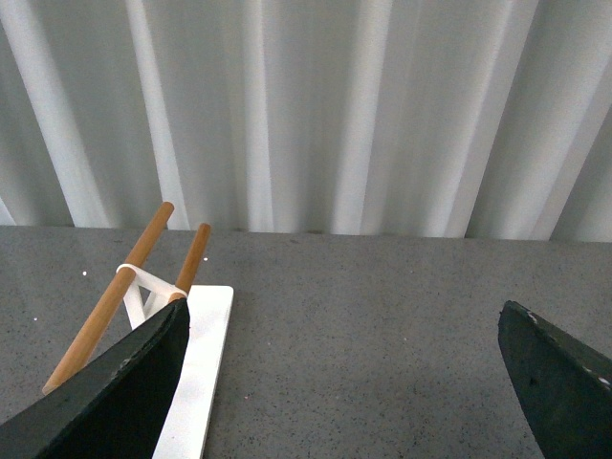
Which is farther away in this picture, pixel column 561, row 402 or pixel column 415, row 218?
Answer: pixel column 415, row 218
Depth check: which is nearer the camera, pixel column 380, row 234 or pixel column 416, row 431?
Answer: pixel column 416, row 431
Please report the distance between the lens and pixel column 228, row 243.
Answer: 25.0 inches
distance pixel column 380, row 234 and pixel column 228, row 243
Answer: 10.6 inches
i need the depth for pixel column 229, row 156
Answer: 24.7 inches
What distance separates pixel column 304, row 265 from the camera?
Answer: 23.1 inches
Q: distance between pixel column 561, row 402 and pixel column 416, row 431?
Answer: 12.8 inches
